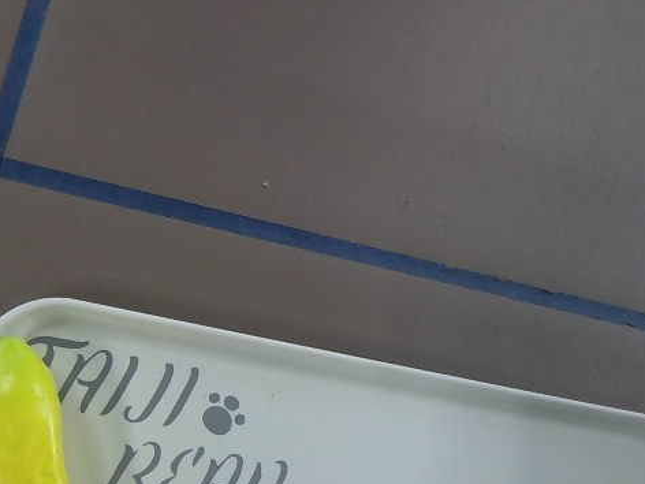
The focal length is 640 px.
Input: Which of point (526, 79) or point (62, 4) is the shorter distance from the camera?
Output: I'd say point (62, 4).
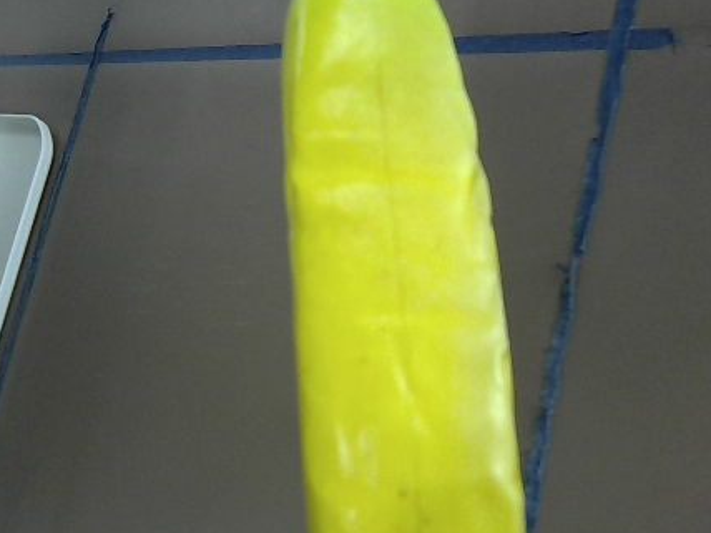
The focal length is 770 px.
Input: Which of point (598, 70) or point (266, 27) is the shorter distance from the camera?
Output: I'd say point (598, 70).
